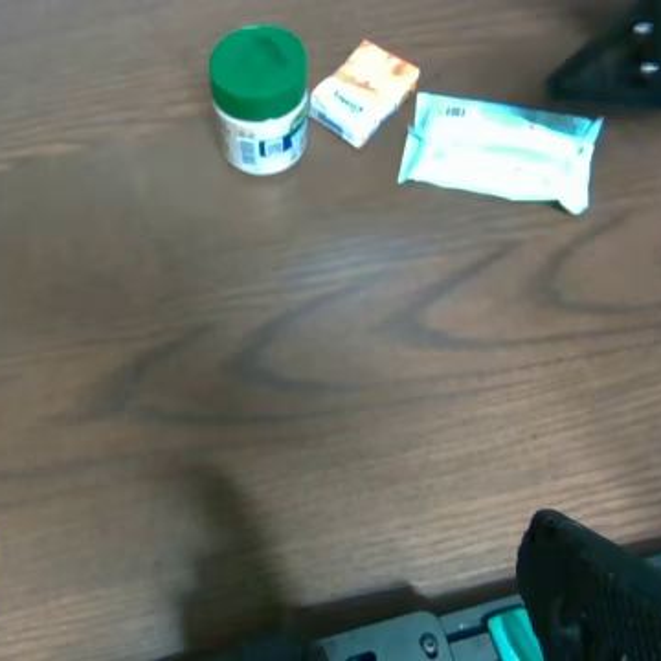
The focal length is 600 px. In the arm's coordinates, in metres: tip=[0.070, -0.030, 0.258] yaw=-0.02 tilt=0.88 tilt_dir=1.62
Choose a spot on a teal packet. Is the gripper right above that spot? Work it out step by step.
Teal packet: pixel (509, 153)
Going straight down, the gripper lands at: (281, 583)
Gap right in the picture ≈ 0.169 m
Gap up in the picture ≈ 0.285 m
Picture right, in the arm's axes = (cos(yaw), sin(yaw)) = (cos(-0.02), sin(-0.02)) = (1.000, -0.020)
Picture up, in the arm's axes = (-sin(yaw), cos(yaw)) = (0.020, 1.000)
Move = gap right · picture right + gap up · picture up = 0.169 · (1.000, -0.020) + 0.285 · (0.020, 1.000) = (0.175, 0.282) m
New position = tip + move = (0.070, -0.030) + (0.175, 0.282) = (0.245, 0.252) m
Length of the move = √(0.175² + 0.282²) = 0.332 m
Lined up (within 0.02 m)? 0.332 ≥ 0.02, so no
